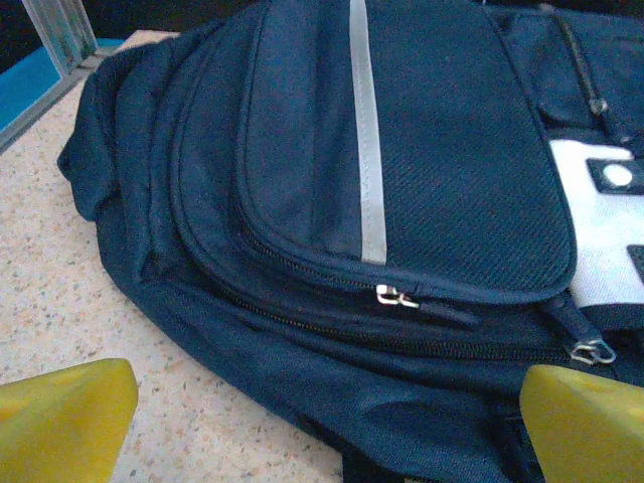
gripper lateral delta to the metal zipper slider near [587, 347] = Right 0.101 m.
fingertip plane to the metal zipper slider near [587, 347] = 0.050 m.
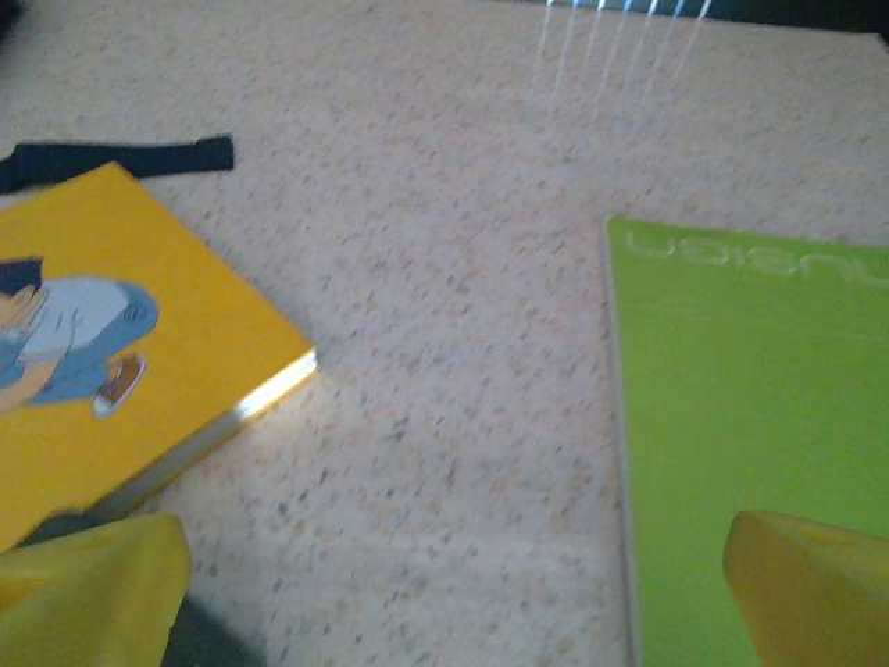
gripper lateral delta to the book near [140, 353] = Left 0.102 m.
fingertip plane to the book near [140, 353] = 0.088 m.
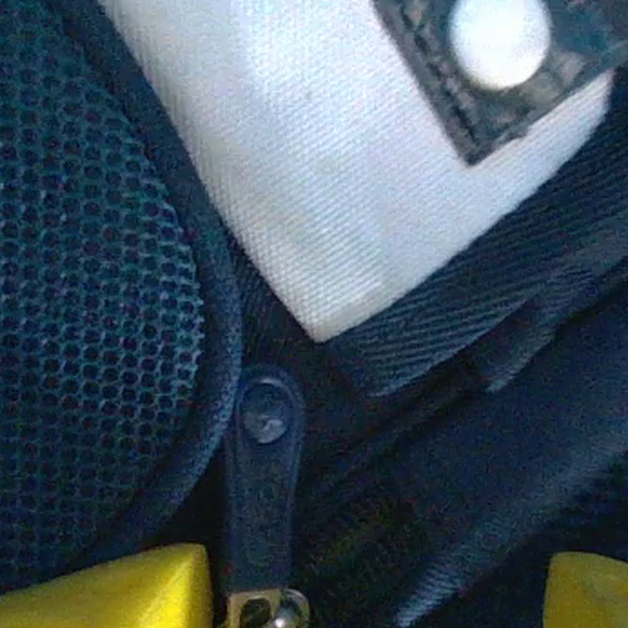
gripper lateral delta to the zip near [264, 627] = Left 0.015 m.
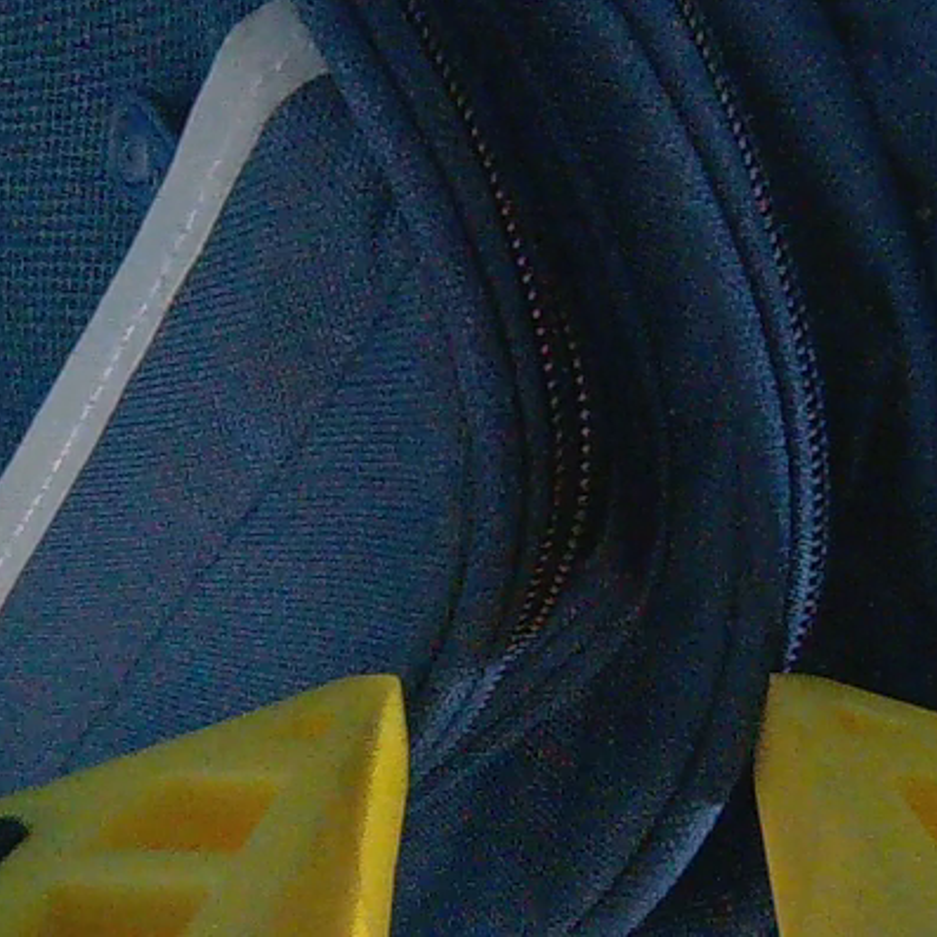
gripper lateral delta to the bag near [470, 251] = Left 0.010 m.
